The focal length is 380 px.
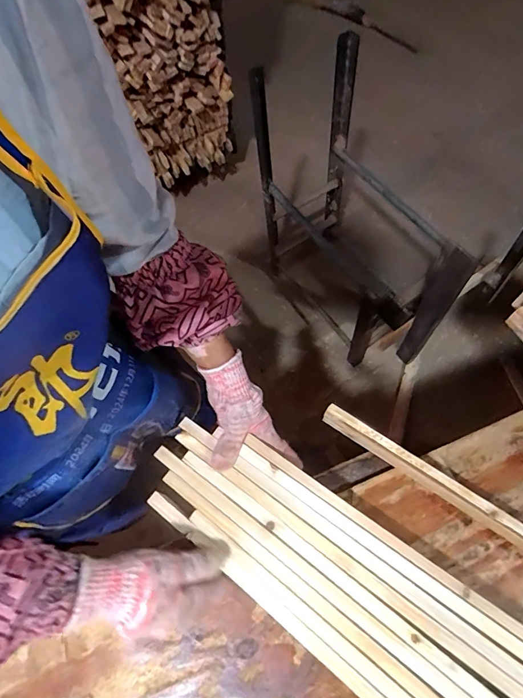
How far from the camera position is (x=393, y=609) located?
399 mm

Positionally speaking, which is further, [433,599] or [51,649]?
[51,649]

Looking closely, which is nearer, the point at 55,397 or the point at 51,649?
the point at 55,397

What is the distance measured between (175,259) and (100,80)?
0.166m

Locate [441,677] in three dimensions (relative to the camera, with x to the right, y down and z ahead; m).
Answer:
(0.176, 0.318, 0.373)

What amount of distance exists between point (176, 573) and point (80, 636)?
16.7cm

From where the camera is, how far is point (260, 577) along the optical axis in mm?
421

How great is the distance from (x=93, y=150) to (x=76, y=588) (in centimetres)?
34.8

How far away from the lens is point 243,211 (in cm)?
167.5

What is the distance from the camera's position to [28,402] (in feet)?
0.961

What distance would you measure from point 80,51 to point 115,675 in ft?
1.826

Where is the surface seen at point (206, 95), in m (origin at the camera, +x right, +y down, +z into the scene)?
(-0.175, -0.835, 1.227)

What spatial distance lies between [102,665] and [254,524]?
210 mm

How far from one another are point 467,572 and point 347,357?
2.799 feet

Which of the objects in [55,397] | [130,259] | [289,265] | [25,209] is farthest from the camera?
[289,265]

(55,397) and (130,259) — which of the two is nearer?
(55,397)

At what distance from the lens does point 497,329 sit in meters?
1.275

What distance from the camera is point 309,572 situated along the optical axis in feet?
1.377

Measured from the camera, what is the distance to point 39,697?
0.422m

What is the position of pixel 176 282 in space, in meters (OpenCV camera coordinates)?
(-0.084, -0.068, 0.388)

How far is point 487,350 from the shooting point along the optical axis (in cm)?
129.1

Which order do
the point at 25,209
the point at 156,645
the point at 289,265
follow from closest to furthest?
1. the point at 25,209
2. the point at 156,645
3. the point at 289,265

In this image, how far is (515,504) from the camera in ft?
1.529
